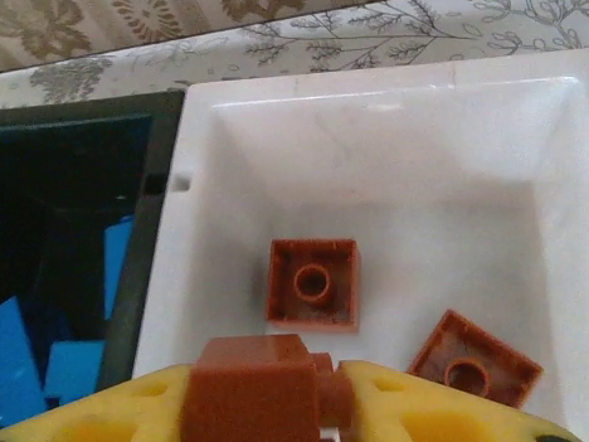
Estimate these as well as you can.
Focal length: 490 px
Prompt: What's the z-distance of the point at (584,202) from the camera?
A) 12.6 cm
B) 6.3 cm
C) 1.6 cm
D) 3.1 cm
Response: A)

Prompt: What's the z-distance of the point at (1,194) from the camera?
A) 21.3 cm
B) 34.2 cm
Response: A)

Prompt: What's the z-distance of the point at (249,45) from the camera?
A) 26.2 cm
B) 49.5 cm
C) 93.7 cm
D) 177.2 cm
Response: A)

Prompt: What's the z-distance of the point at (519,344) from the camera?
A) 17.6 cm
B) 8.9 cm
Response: A)

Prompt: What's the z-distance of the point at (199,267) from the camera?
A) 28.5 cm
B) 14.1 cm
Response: B)

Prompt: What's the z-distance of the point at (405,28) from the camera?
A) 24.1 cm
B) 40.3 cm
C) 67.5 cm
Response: A)

